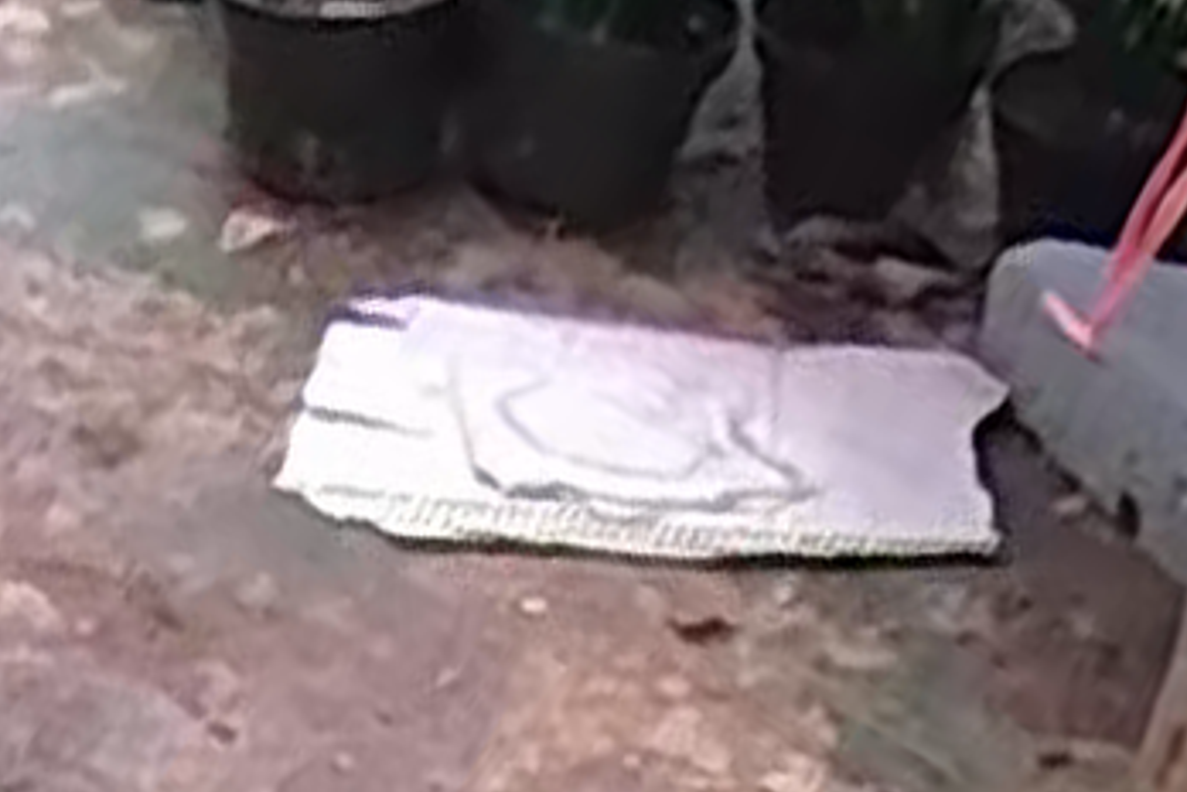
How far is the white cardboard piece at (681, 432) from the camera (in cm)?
120.0
